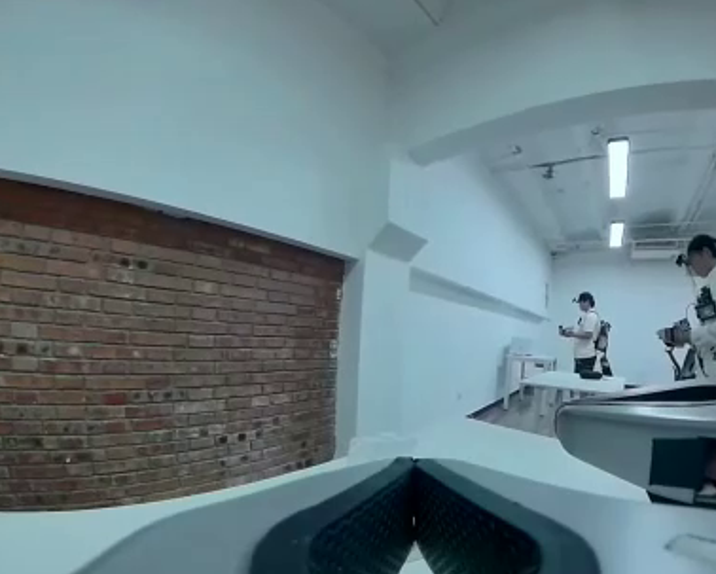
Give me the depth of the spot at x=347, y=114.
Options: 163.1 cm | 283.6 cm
163.1 cm
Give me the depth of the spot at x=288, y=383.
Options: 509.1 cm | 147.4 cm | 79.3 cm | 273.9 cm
147.4 cm
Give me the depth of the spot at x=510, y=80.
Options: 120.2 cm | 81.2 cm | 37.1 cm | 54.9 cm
120.2 cm
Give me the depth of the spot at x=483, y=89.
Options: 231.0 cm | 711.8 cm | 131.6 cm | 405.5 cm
131.6 cm
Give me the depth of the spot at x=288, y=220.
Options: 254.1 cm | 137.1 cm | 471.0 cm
137.1 cm
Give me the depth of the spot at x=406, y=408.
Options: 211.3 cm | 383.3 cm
211.3 cm
